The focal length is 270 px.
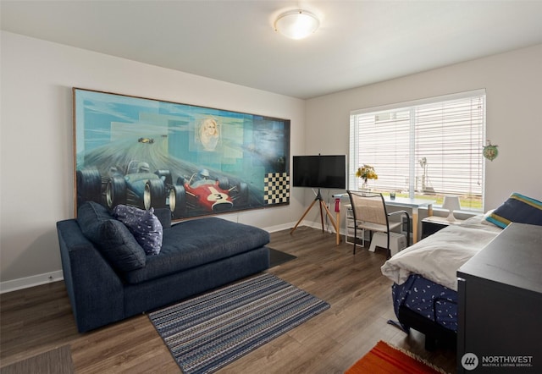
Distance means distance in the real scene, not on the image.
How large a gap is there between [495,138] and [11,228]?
215 inches

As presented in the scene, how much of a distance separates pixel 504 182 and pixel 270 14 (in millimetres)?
3245

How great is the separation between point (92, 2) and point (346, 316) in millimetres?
3304

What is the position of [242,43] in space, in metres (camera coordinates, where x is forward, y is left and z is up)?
(2.97, 0.31, 1.55)

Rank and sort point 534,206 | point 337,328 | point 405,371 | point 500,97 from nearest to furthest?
point 405,371, point 337,328, point 534,206, point 500,97

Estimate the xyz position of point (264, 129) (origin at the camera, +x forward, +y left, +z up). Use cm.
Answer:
(488, 11, 103)

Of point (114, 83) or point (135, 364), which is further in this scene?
point (114, 83)

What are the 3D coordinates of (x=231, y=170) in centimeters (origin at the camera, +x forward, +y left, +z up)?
(446, 64, 27)

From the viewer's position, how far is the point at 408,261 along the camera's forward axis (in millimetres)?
1768

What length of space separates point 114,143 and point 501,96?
465 cm

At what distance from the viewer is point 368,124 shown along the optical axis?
15.3ft

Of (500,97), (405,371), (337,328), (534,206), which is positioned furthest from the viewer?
(500,97)

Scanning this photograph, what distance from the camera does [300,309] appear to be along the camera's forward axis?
2.41 m

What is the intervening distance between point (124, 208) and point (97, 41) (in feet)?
5.94

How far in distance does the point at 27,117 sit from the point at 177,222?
1.99 metres

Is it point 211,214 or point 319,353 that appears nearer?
point 319,353

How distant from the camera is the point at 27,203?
2859mm

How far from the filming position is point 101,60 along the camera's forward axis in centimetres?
322

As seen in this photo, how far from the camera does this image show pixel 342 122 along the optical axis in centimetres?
493

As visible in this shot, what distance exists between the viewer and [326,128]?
5.20m

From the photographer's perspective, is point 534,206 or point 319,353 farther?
point 534,206

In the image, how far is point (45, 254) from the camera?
3.00 metres

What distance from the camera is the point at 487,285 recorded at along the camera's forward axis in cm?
77
